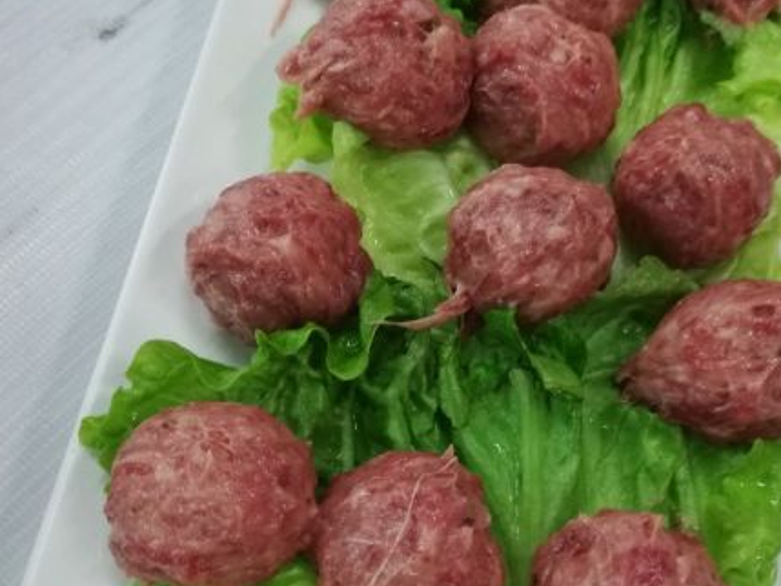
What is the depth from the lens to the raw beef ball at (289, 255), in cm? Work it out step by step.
Opposite edges: (185, 257), (368, 257)
Real size across the view ≈ 4.6 cm
Apparent size = 368 − 185 = 183 px
Focal length ≈ 960 px
Depth = focal length × real size / apparent size = 960 × 4.6 / 183 = 24.1 cm
